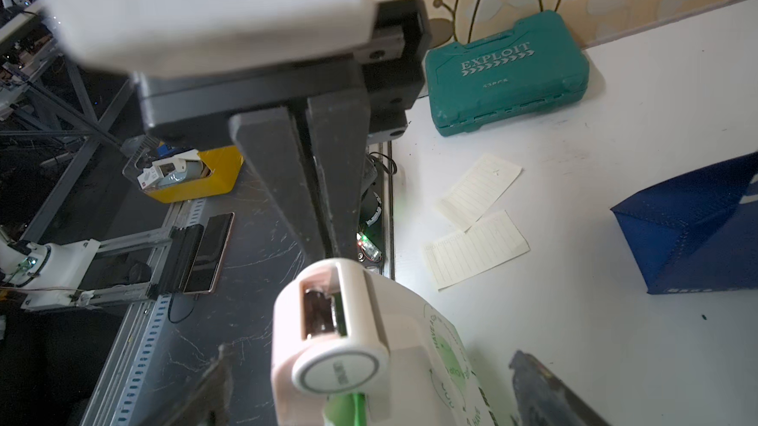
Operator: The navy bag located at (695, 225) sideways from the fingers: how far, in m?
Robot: right: 0.305
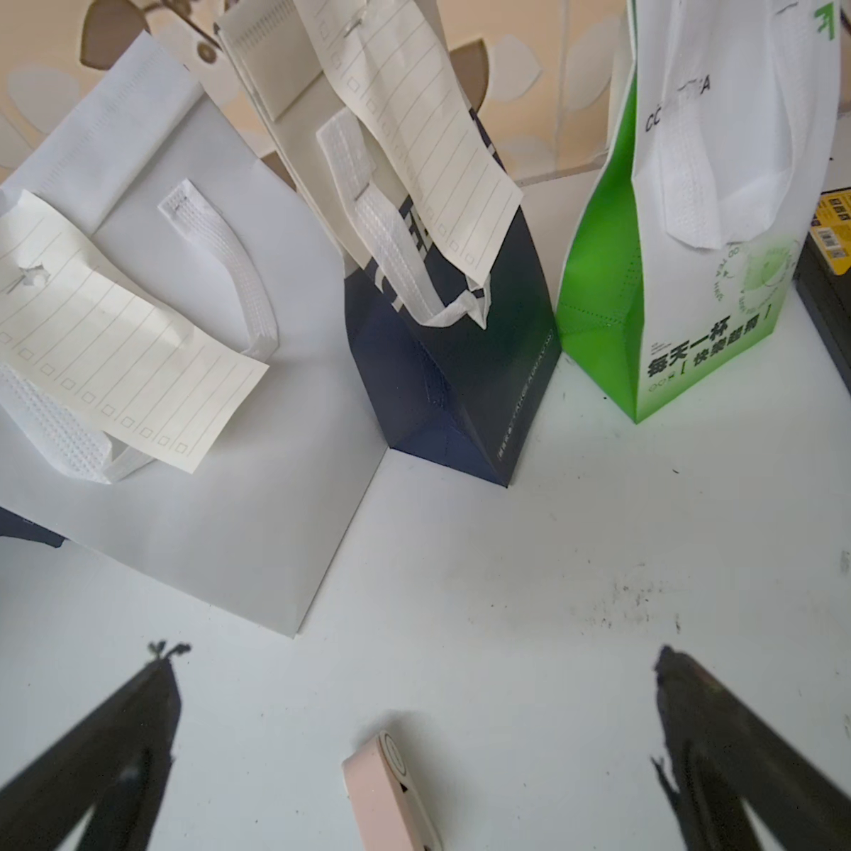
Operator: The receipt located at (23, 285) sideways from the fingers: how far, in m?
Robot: left: 0.163
